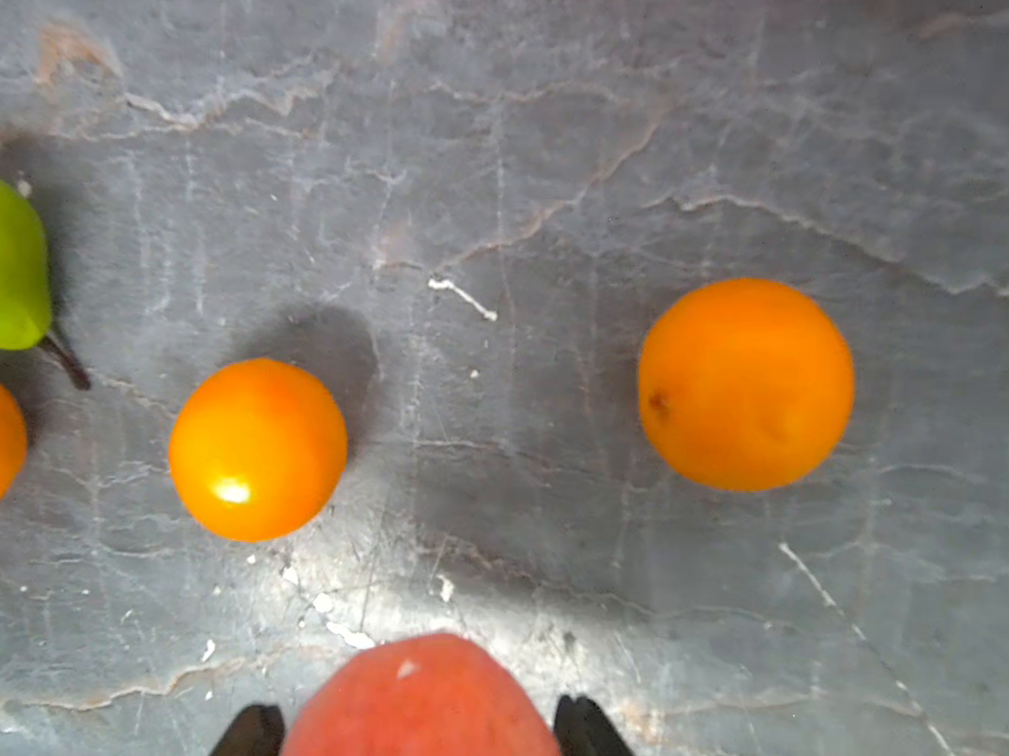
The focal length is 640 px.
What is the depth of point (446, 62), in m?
0.126
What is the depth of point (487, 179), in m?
0.127
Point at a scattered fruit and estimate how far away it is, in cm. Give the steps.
Pixel: (256, 434)
Opposite edges: (195, 391), (321, 509)
Span in pixels = √((321 − 195)² + (509 − 391)²) = 173 px
Real span ≈ 3.0 cm
Distance = focal length × real span / span in pixels = 640 × 3.0 / 173 = 11.1 cm
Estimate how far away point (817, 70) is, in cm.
11.6
